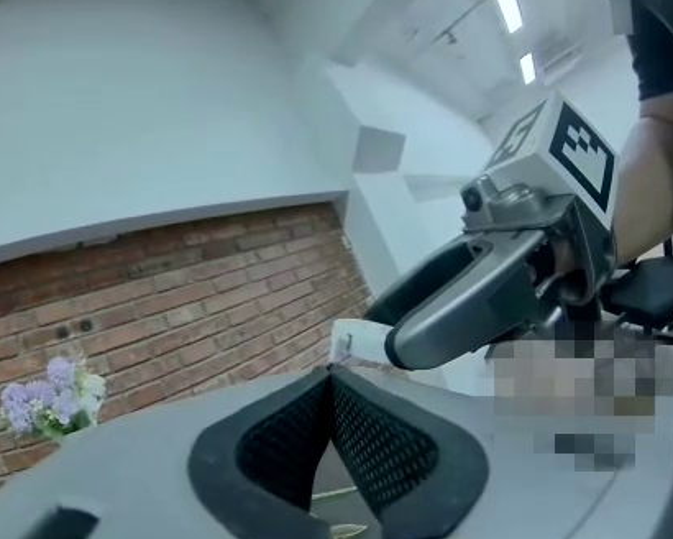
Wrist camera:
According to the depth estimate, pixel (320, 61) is 951 mm from the camera.
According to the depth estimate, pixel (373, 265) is 1122 mm from the camera.
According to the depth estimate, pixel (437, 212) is 1870 mm from the camera.
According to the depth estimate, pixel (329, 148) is 1078 mm from the camera.
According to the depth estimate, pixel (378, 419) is 79 mm from the camera.
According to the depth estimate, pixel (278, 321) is 849 mm from the camera.
